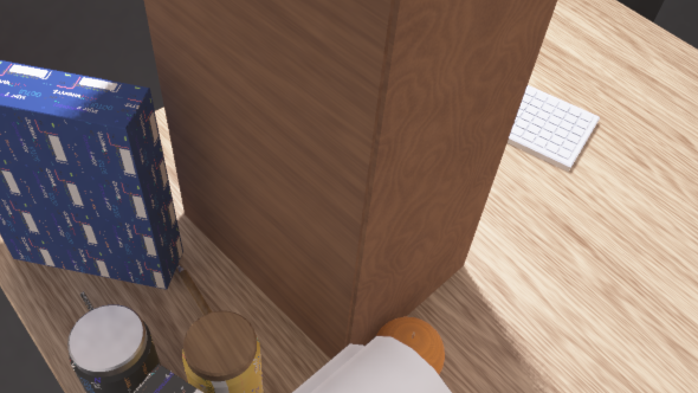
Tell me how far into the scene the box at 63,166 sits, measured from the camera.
678 mm
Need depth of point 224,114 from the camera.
650 mm
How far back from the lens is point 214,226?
838 mm
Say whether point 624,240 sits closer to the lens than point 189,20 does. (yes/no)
No
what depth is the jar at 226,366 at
608 mm
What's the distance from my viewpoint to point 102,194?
702 mm
